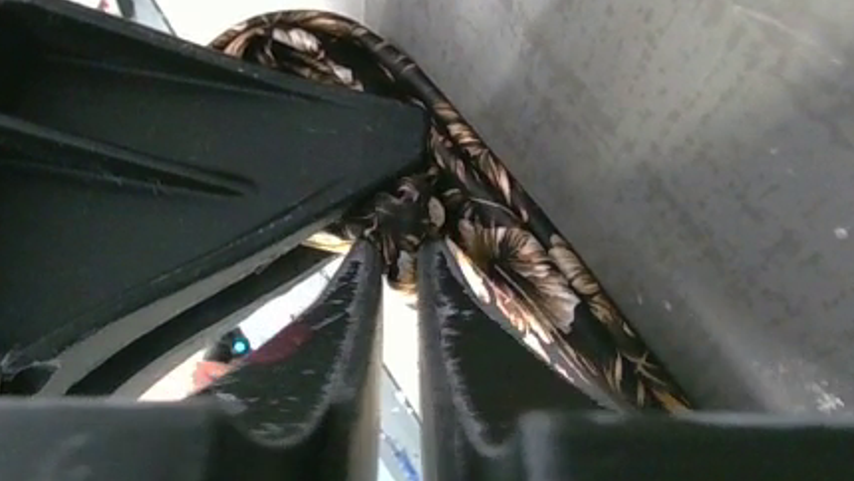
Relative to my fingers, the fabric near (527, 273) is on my right.
